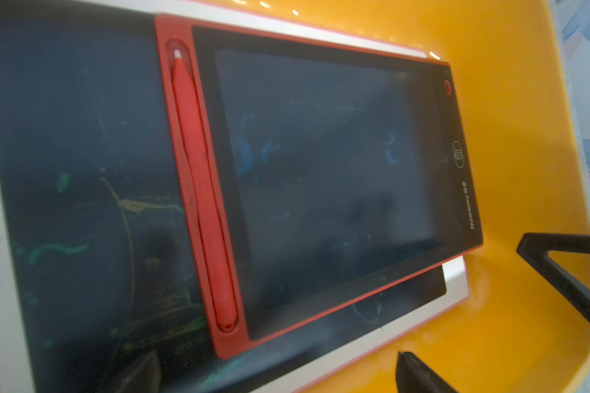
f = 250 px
**Question:** how far to strafe and how far to raise or lower to aim at the red tablet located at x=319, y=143
(Unit: m)
**Answer:** right: 0.022m, up: 0.063m

**Question:** Going 0.03m along the direction the fingers point: short of the red stylus located at x=184, y=86 still? Return a boolean.
**Answer:** true

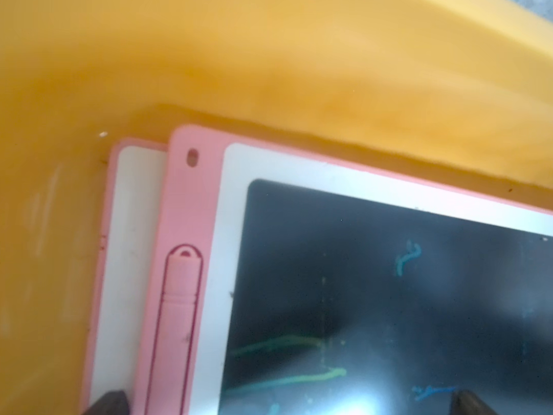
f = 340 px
**Question:** how far to strafe and how far to raise or lower to aim at the writing tablet located at x=352, y=290
(Unit: m)
**Answer:** right: 0.021m, up: 0.011m

**Question:** Going 0.02m along the direction the fingers point: short of the writing tablet located at x=352, y=290 still? Return a boolean.
**Answer:** true

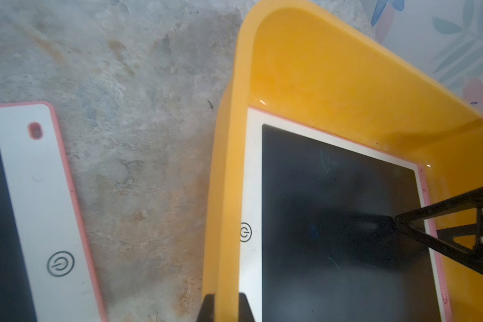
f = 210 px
**Question:** how far to strafe and how far to raise or lower to aim at the tablet located at x=17, y=304
(Unit: m)
**Answer:** left: 0.108m, down: 0.012m

